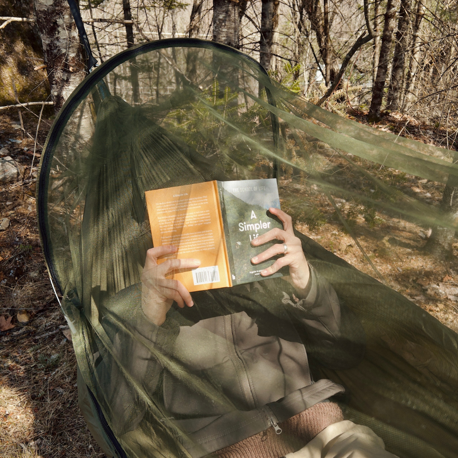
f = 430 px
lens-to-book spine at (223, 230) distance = 29 inches
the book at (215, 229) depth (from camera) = 29 inches
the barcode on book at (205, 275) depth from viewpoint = 29 inches
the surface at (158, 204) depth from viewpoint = 30 inches
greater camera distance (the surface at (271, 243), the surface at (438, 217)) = the surface at (271, 243)
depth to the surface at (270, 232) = 30 inches
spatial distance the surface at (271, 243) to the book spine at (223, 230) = 4 inches
